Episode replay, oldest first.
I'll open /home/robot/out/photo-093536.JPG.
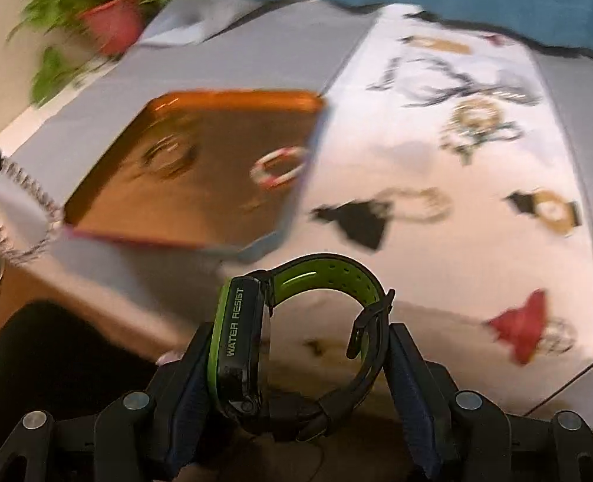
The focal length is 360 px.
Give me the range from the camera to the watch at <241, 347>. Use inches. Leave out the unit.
3.9
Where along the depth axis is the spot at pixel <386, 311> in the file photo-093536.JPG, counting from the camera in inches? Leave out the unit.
4.6
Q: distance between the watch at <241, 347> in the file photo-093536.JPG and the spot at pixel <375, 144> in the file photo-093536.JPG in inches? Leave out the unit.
12.2
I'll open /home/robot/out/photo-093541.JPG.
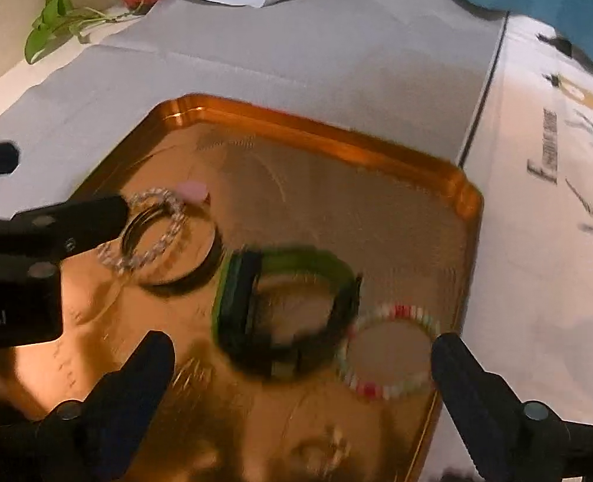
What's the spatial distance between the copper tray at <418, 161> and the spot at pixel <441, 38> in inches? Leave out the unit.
10.4
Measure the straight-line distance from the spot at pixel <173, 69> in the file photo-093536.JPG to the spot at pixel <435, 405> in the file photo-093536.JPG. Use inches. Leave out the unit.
25.8
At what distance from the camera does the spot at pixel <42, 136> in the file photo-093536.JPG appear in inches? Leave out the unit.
19.7
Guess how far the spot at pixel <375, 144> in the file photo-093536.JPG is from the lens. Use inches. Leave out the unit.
14.2
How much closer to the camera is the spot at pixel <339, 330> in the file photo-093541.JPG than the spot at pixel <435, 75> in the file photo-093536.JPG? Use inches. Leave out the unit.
11.7
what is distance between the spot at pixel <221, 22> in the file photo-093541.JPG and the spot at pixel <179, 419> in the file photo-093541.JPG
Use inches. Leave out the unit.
17.9
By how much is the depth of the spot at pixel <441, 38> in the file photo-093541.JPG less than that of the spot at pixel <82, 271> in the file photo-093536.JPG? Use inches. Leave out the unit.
3.2
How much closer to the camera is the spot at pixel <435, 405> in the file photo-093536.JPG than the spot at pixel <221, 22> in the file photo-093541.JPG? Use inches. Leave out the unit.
13.2
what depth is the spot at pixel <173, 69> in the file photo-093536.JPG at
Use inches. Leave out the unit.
22.5
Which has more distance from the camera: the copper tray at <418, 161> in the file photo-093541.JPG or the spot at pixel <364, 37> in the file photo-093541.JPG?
spot at pixel <364, 37> in the file photo-093541.JPG
